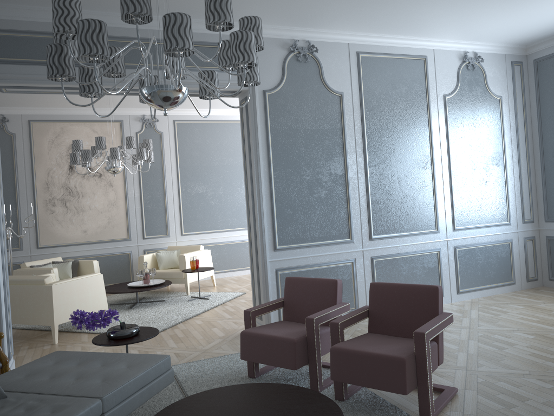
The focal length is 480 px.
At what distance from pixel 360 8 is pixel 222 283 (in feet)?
15.0

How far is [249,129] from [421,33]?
2.01 meters

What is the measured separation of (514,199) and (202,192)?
455cm

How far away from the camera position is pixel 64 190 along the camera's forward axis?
7.00 meters

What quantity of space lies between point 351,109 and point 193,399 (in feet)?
10.3

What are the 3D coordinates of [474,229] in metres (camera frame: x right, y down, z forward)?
(2.12, 0.23, 5.16)

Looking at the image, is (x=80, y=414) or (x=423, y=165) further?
(x=423, y=165)

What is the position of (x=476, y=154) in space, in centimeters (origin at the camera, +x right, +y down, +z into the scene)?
(216, -58, 520)

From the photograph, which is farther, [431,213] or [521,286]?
[521,286]

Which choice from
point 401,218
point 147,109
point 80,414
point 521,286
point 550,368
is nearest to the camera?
point 80,414

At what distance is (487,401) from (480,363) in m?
0.63

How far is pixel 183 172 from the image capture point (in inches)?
301

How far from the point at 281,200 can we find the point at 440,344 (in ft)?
6.53

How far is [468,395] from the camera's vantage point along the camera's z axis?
109 inches

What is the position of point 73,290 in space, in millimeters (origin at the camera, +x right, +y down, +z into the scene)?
(-2010, 812, 4756)

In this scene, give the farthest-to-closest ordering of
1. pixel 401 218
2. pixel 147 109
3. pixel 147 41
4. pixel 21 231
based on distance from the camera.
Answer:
pixel 147 109, pixel 21 231, pixel 401 218, pixel 147 41

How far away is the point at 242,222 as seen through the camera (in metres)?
8.01

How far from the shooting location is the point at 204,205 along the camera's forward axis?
7.77m

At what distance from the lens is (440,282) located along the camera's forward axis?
4.98 meters

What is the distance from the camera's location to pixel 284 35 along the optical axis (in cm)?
436

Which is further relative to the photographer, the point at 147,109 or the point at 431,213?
the point at 147,109

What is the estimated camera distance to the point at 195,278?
6636 mm

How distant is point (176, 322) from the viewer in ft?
16.3
